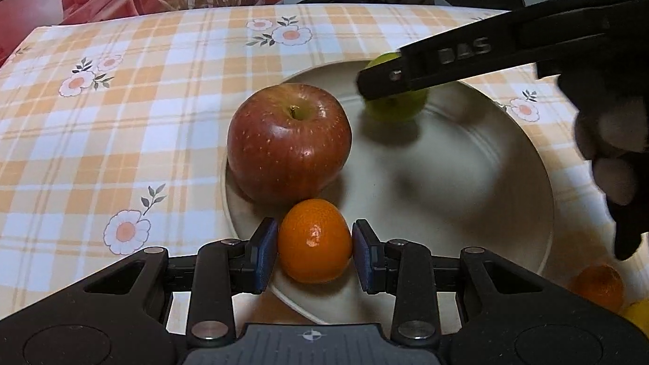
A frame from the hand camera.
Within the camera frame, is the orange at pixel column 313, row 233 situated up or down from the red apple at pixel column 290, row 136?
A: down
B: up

A

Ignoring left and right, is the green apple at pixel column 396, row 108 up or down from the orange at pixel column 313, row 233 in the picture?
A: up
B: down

A

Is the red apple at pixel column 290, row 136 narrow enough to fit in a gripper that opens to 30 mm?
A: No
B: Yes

A

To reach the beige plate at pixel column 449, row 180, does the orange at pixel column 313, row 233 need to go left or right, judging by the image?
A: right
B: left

A

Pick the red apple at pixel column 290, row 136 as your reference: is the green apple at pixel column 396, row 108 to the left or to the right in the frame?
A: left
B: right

B

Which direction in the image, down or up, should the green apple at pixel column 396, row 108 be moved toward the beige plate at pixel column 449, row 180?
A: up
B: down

B

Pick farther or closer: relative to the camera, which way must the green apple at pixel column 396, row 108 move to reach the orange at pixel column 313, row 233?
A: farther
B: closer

B

